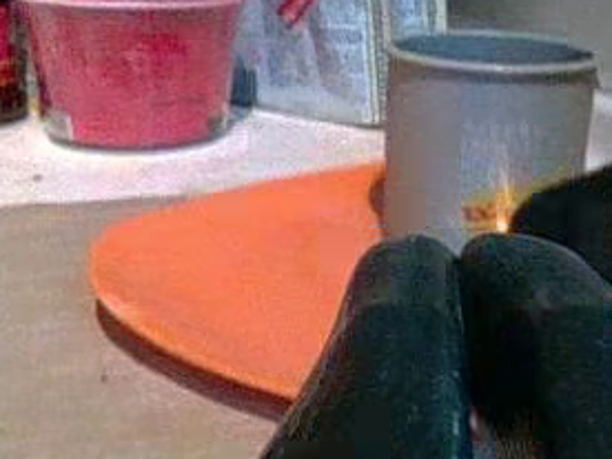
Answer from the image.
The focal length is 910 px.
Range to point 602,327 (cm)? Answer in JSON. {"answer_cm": 7.4}
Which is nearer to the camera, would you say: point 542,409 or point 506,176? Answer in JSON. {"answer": "point 542,409"}
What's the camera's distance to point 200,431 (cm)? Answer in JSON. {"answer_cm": 23.7}
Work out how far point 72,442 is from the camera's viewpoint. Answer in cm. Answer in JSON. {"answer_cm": 23.3}
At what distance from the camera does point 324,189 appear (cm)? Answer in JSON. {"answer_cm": 38.6}
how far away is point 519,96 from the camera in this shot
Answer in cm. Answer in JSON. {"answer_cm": 28.8}
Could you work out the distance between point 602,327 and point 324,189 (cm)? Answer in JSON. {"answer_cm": 31.4}
